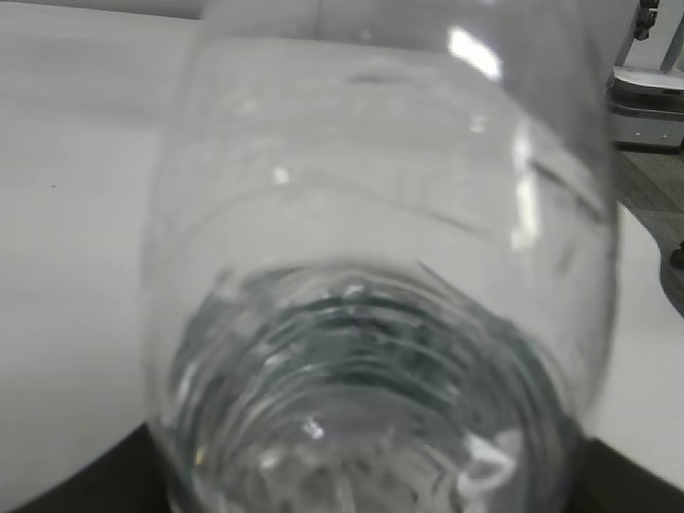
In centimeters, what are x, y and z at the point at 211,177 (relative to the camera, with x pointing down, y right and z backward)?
(-3.5, -7.6, -30.5)

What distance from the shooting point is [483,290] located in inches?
9.93

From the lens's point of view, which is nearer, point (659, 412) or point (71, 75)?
point (659, 412)

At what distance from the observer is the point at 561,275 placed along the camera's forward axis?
0.272 metres

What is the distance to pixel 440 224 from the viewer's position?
0.959 ft

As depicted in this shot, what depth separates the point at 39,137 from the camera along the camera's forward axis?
0.330 meters

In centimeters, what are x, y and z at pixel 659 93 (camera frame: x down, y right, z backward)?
(-60.3, 131.8, -219.9)

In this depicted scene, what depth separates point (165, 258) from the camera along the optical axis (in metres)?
0.246

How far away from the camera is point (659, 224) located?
172.9 cm

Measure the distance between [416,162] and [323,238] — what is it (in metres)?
0.111

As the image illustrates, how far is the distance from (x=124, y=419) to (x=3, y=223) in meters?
0.138

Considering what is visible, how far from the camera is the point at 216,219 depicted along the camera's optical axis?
0.273m

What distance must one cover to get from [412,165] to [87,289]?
20.8 cm

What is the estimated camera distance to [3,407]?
0.175 meters

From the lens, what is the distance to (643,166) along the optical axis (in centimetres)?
212.2

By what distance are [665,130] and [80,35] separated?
240.2 cm

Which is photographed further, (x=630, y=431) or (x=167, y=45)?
(x=167, y=45)

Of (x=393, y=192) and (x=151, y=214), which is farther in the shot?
(x=393, y=192)

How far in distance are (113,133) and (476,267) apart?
0.808ft

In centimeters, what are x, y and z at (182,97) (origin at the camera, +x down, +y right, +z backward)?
(-10.7, -12.1, -39.9)

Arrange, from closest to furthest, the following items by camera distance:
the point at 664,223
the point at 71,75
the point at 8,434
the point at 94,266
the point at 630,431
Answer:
the point at 8,434 < the point at 630,431 < the point at 94,266 < the point at 71,75 < the point at 664,223

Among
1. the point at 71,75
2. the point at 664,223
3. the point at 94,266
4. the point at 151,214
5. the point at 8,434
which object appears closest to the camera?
the point at 8,434
